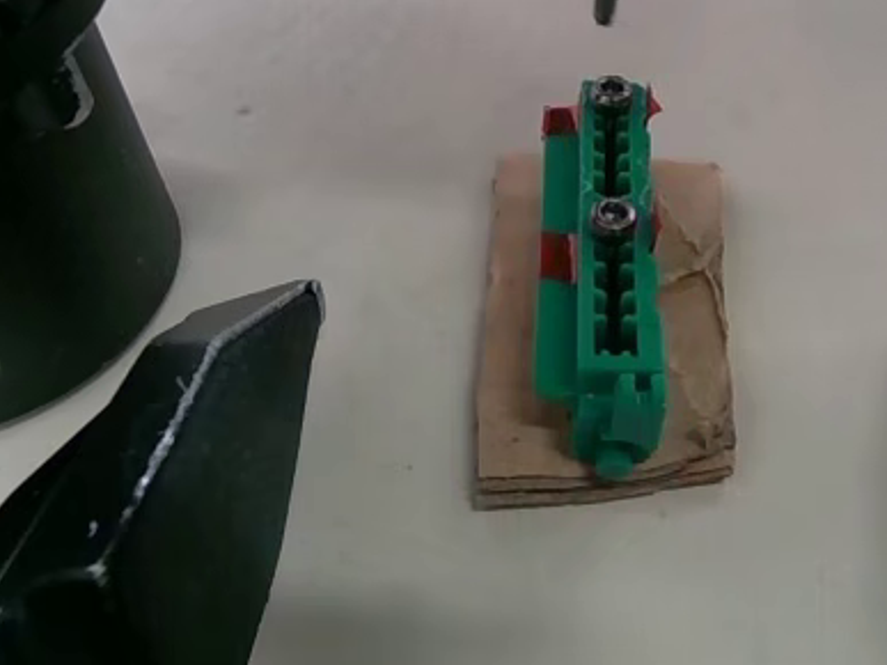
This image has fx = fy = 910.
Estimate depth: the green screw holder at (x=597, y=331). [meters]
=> 0.089 meters
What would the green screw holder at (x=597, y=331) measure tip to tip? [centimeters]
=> 4.4 centimeters
